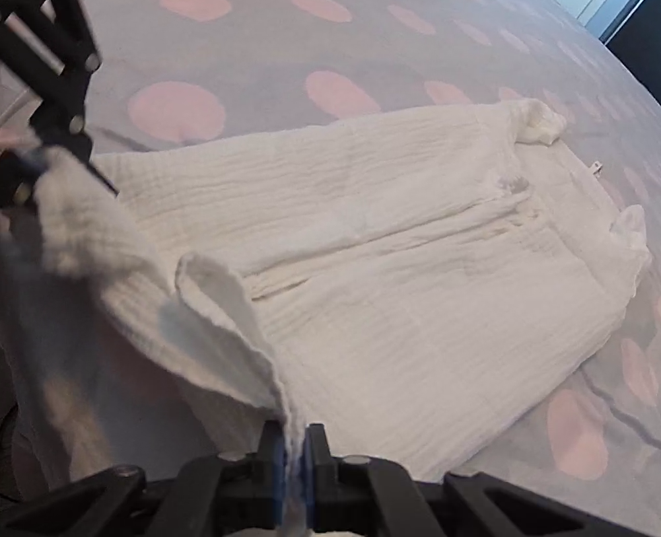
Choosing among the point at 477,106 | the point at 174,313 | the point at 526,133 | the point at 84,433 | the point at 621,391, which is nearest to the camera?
the point at 174,313

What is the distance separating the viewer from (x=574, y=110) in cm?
71.3

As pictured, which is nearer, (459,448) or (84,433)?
(84,433)

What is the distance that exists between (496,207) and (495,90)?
0.288m

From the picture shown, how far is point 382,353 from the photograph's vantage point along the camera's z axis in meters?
0.246

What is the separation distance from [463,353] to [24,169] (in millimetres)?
236

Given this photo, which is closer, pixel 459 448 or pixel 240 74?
pixel 459 448

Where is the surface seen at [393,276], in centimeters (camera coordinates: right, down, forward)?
(3.6, 0.4, 28.1)

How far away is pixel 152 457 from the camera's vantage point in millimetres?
197

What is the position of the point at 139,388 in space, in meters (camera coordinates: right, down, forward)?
(-0.088, 0.054, 0.212)

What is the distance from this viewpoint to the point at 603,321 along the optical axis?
13.65 inches

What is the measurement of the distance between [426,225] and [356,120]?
0.097 meters

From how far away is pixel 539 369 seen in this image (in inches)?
11.16

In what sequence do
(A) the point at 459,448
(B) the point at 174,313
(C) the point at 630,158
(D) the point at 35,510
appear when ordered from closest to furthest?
(D) the point at 35,510, (B) the point at 174,313, (A) the point at 459,448, (C) the point at 630,158

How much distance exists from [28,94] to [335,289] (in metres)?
0.244

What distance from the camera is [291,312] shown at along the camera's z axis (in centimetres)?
23.8

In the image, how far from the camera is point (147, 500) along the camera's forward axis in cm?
7.6

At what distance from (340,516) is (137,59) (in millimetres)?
363

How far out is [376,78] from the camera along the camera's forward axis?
1.497ft

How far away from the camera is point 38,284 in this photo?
222mm

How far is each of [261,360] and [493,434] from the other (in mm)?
163

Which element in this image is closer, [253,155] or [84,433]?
[84,433]

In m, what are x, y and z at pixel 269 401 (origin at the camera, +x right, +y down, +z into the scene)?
(-0.018, 0.039, 0.140)
